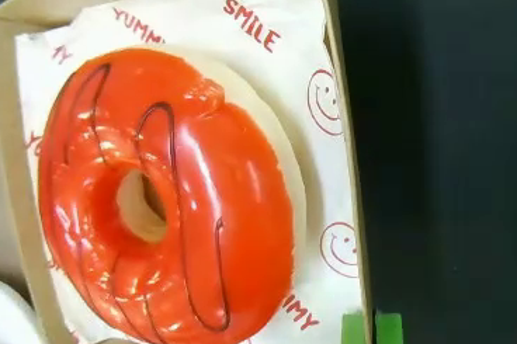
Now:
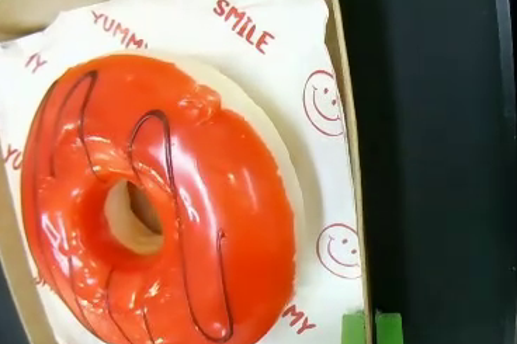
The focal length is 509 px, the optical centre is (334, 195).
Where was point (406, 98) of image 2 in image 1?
[456, 84]
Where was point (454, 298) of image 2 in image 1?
[492, 245]
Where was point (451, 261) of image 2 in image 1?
[490, 214]
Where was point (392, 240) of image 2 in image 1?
[444, 197]
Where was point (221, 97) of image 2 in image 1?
moved
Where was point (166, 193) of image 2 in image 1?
moved
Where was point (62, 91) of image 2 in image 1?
moved
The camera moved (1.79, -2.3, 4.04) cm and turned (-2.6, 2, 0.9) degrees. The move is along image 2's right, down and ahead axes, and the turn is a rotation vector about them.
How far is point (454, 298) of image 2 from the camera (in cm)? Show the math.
Match in image 1: (492, 245)
Lens distortion: too large to triangulate
Depth ≈ 15.9 cm
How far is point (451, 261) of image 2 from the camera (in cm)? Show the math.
Match in image 1: (490, 214)
Lens distortion: too large to triangulate
Depth ≈ 15.6 cm
